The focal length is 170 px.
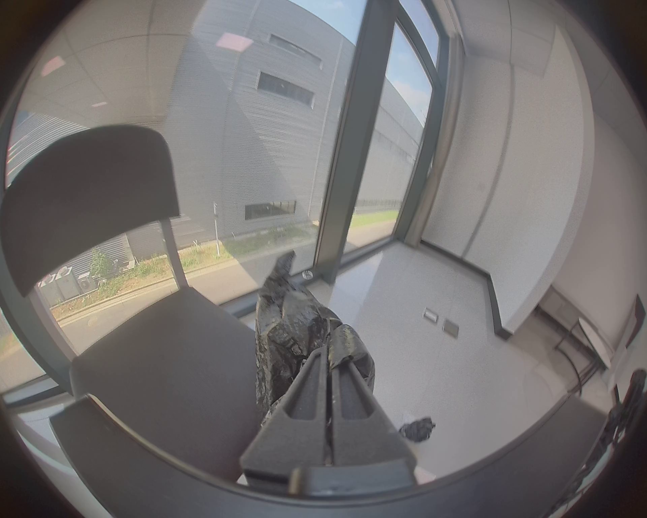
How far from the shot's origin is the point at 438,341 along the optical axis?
0.874 meters

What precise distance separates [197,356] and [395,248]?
2107 millimetres

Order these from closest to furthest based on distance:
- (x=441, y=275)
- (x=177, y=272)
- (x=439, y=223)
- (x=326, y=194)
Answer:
(x=177, y=272), (x=326, y=194), (x=441, y=275), (x=439, y=223)

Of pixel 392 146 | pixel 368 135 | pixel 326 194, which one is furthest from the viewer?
pixel 392 146

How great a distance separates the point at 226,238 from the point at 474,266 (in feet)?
8.765

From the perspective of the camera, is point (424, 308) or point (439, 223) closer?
point (424, 308)

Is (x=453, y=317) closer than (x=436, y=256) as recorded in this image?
Yes

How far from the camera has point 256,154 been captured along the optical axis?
1.951 feet

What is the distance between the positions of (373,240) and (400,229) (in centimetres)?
58.6

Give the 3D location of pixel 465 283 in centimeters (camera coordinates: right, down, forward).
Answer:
(155.5, 25.8, 156.8)

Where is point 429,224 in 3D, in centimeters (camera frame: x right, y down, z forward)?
(144.2, -47.8, 212.8)

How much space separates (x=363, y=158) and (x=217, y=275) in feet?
2.976

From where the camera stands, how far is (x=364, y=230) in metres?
1.576

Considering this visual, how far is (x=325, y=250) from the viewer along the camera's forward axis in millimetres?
1098

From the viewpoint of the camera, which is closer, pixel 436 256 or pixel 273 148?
pixel 273 148

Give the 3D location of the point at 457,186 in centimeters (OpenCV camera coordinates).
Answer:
(166.1, -91.0, 173.6)

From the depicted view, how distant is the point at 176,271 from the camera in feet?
1.148

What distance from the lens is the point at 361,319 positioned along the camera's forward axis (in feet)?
3.148

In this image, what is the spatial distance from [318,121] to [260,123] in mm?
307

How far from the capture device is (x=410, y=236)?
6.850 ft

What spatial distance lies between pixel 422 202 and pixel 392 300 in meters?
1.400

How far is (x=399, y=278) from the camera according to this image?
1.436 metres

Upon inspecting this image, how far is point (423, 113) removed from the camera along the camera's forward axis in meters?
1.361
